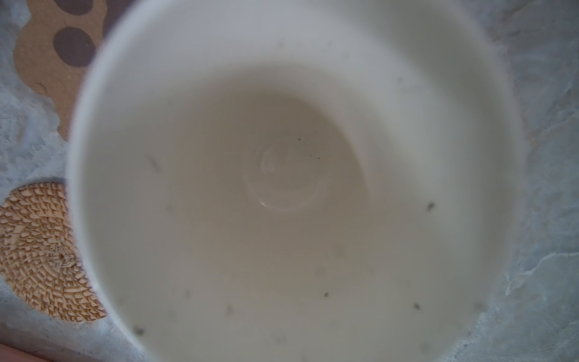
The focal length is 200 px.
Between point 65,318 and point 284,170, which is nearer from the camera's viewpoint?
point 284,170

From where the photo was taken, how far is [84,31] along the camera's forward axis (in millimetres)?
120

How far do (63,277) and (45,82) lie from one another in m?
0.13

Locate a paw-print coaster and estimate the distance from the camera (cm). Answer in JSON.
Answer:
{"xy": [47, 71], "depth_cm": 12.5}

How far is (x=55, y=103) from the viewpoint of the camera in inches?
5.08

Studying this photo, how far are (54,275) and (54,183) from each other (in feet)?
0.23

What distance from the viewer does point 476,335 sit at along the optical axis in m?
0.17

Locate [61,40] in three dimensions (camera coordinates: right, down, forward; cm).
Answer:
(-12.9, -8.7, 12.1)

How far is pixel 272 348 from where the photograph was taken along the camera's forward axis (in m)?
0.07

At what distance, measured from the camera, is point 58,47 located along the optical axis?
0.12 m

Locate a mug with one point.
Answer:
[282,188]

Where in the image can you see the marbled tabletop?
[548, 157]

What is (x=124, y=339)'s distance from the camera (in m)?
0.18

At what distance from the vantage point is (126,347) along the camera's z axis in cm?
17.8

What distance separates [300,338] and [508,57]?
0.636ft

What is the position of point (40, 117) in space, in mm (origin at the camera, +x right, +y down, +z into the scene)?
(-161, -50, 137)

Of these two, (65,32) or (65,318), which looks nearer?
(65,32)

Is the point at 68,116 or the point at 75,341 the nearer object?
the point at 68,116

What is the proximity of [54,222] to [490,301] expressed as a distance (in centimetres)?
34.3

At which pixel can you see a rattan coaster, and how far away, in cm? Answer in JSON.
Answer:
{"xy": [41, 253], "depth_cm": 15.3}

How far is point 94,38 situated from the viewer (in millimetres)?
121
